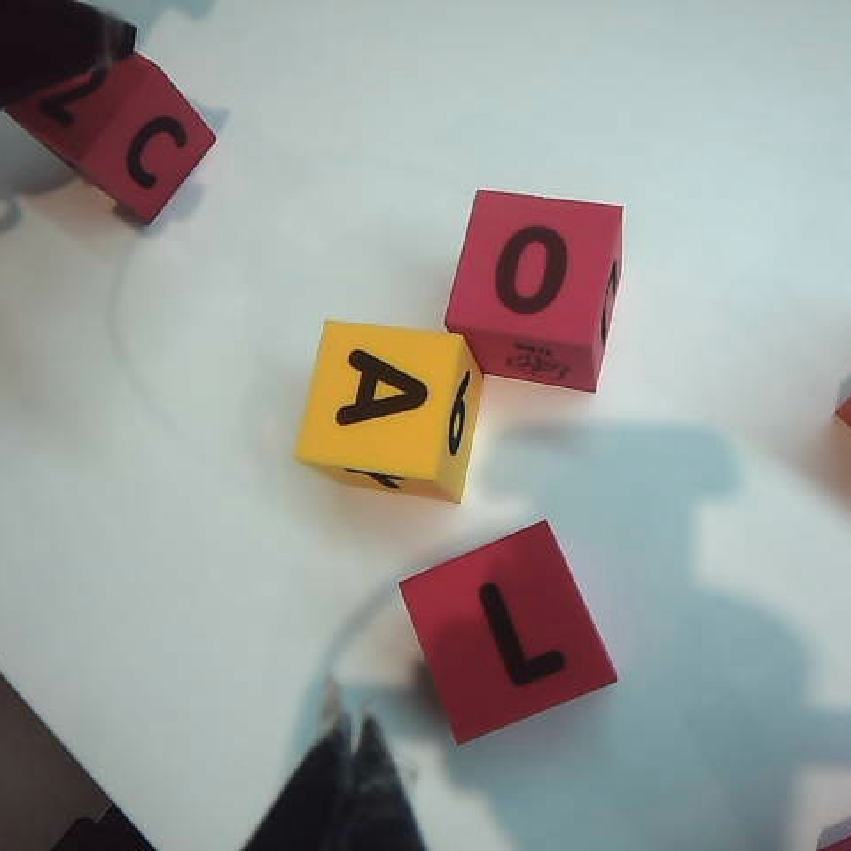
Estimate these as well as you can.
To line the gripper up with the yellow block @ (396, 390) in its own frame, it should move 0.5 cm to the left and 4.9 cm down.
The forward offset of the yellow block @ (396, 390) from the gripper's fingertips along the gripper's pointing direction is 17.1 cm.
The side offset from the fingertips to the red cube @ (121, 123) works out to 12.1 cm to the left.
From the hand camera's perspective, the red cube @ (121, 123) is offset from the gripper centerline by 1.4 cm up.
